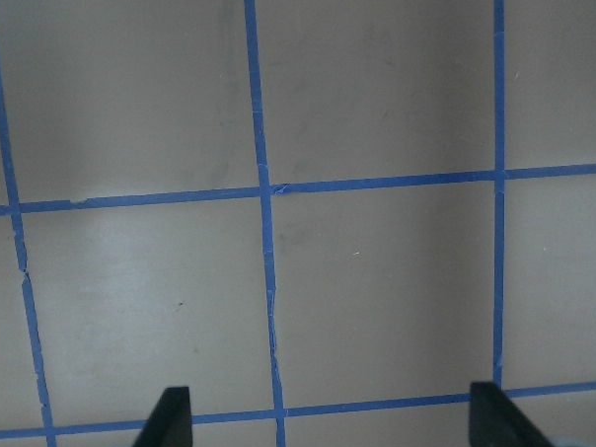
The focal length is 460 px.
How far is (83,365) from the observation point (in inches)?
18.38

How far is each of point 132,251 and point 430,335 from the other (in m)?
0.320

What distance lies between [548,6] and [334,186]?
0.873 ft

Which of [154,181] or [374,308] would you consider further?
[374,308]

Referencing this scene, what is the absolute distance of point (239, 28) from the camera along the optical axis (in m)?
0.429

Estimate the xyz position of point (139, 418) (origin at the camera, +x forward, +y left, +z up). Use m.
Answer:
(0.479, 0.168, -0.207)

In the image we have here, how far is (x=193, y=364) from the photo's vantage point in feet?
1.556

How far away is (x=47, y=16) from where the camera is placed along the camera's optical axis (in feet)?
1.371

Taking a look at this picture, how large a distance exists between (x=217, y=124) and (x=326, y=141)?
4.18 inches

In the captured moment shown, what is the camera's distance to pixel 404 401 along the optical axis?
0.494m

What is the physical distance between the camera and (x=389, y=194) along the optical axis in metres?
0.460

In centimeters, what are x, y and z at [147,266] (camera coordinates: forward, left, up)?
(45.7, 15.1, -4.4)

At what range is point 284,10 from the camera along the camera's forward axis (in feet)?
1.409

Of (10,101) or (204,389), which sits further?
(204,389)

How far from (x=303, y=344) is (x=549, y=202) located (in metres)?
0.291

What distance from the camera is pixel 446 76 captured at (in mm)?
447

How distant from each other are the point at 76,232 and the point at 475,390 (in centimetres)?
41.2

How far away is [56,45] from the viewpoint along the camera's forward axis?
0.422m

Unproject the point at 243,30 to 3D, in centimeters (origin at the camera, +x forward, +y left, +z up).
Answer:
(43.0, 5.1, 18.1)

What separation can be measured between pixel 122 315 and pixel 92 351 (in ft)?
0.168

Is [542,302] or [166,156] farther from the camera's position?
[542,302]
